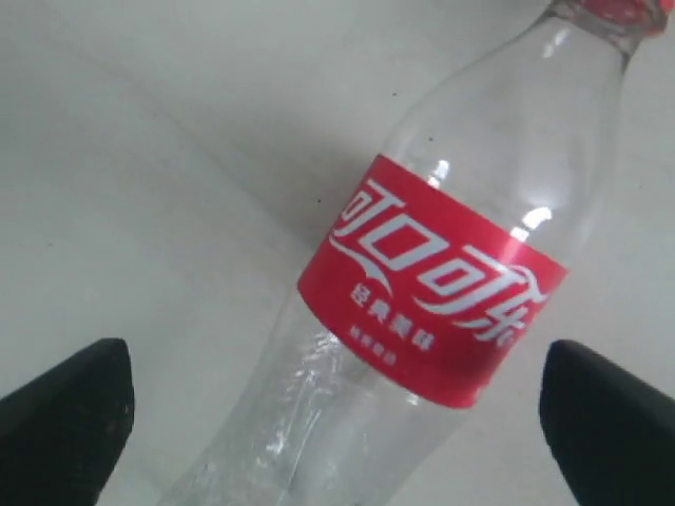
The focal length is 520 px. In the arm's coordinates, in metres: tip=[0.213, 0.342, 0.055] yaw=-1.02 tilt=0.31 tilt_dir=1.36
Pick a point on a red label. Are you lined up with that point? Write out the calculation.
Red label: pixel (425, 289)
Spot straight below the gripper: (351, 360)
Error right in the picture ≈ 0.017 m
Error up in the picture ≈ 0.019 m
Picture right, in the arm's axes = (cos(yaw), sin(yaw)) = (cos(-1.02), sin(-1.02)) = (0.523, -0.852)
Picture up, in the arm's axes = (-sin(yaw), cos(yaw)) = (0.852, 0.523)
Move = error right · picture right + error up · picture up = 0.017 · (0.523, -0.852) + 0.019 · (0.852, 0.523) = (0.025, -0.005) m
New position = tip + move = (0.213, 0.342) + (0.025, -0.005) = (0.238, 0.337) m
Length of the move = √(0.025² + (-0.005)²) = 0.025 m
Lined up (within 0.02 m)? 0.025 ≥ 0.02, so no
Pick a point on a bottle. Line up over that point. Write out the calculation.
Bottle: pixel (465, 224)
Spot straight below the gripper: (351, 360)
Error right in the picture ≈ 0.026 m
Error up in the picture ≈ 0.035 m
Picture right, in the arm's axes = (cos(yaw), sin(yaw)) = (cos(-1.02), sin(-1.02)) = (0.523, -0.852)
Picture up, in the arm's axes = (-sin(yaw), cos(yaw)) = (0.852, 0.523)
Move = error right · picture right + error up · picture up = 0.026 · (0.523, -0.852) + 0.035 · (0.852, 0.523) = (0.043, -0.004) m
New position = tip + move = (0.213, 0.342) + (0.043, -0.004) = (0.256, 0.338) m
Length of the move = √(0.043² + (-0.004)²) = 0.043 m
Lined up to begin with (within 0.02 m)? 0.043 ≥ 0.02, so no
